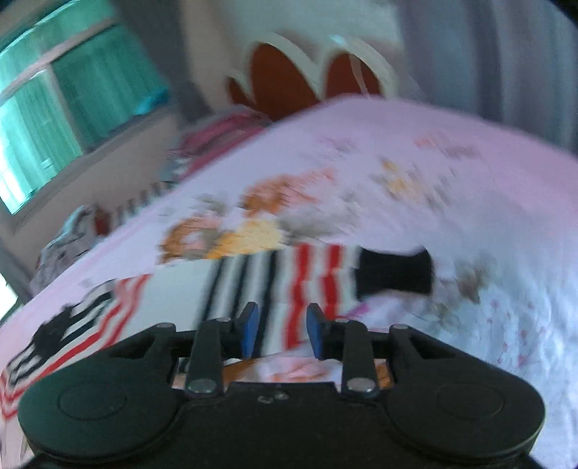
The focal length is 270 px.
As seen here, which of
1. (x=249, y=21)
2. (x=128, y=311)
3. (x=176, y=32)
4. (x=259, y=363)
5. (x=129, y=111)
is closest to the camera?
(x=259, y=363)

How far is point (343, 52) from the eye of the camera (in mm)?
722

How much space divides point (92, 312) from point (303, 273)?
36.7cm

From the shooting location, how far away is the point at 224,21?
1283mm

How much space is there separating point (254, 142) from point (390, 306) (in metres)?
0.57

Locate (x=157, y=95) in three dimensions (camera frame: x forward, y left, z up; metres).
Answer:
(1.704, 1.036, 1.195)

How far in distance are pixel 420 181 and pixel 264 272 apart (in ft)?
0.81

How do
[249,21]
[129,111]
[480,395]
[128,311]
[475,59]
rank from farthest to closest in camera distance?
[129,111]
[249,21]
[475,59]
[128,311]
[480,395]

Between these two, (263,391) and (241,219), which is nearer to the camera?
(263,391)

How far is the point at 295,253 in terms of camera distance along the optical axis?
316 millimetres

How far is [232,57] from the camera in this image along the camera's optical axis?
1.51 metres

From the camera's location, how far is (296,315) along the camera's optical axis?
0.842ft

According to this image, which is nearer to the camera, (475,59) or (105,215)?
(475,59)

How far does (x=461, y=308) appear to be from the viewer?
0.641 feet

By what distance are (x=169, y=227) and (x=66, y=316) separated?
28.7 centimetres

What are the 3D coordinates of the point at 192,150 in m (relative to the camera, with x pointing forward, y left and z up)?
(1.015, 0.396, 0.396)

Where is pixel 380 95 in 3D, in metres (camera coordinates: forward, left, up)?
(0.715, -0.293, 0.476)

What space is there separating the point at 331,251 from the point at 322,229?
5.1cm

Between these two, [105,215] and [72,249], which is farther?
[105,215]

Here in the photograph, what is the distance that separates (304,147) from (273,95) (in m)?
0.94

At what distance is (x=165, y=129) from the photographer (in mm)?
1642

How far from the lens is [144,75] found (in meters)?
1.56

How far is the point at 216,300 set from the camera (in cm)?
31.0
